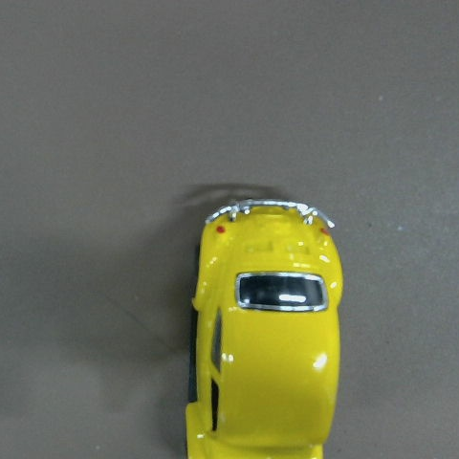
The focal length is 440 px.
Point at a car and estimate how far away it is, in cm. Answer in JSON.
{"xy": [271, 354], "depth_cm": 12.3}
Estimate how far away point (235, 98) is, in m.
0.14
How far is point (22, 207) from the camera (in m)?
0.15
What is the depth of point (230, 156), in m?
0.15
